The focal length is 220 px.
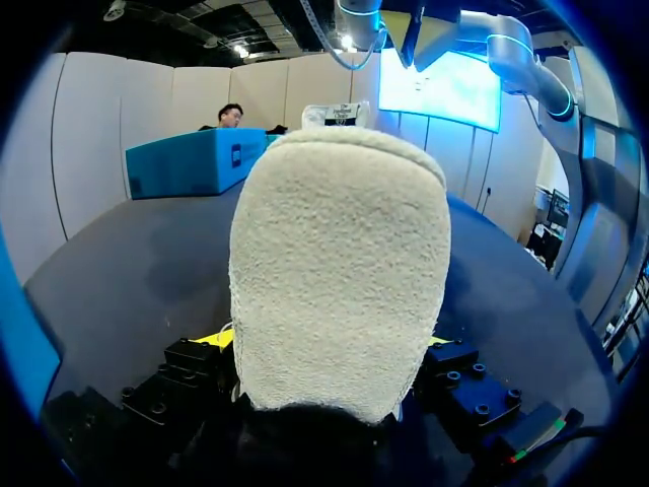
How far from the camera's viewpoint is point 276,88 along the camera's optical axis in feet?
6.479

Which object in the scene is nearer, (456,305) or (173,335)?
(173,335)

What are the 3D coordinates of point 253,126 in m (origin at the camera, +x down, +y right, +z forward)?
(-1.514, -0.867, 2.257)

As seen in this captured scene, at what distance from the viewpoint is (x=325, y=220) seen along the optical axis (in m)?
0.049

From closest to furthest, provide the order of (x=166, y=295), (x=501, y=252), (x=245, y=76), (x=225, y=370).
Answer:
1. (x=225, y=370)
2. (x=166, y=295)
3. (x=501, y=252)
4. (x=245, y=76)

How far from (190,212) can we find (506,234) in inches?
25.45

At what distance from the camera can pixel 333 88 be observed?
1.834m

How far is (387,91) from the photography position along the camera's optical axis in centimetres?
145.3

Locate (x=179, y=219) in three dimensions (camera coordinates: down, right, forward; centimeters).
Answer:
(-4.7, -23.3, 29.2)

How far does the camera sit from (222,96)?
6.599ft

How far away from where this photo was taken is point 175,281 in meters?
0.170

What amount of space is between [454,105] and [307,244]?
1.849 metres

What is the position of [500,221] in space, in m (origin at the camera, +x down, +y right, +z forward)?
(-0.322, 2.148, 1.924)

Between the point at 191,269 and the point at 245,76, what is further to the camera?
the point at 245,76

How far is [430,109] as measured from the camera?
1.289 meters

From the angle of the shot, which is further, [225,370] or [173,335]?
[173,335]

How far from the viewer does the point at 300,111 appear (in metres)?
2.053

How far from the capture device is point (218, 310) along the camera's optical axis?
0.150m

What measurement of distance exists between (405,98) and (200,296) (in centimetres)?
195.3

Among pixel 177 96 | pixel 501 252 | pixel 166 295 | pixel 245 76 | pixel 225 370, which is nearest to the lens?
pixel 225 370

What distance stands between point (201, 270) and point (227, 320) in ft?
0.248

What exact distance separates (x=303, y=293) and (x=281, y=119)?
263.2cm

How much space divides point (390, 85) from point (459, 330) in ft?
6.571
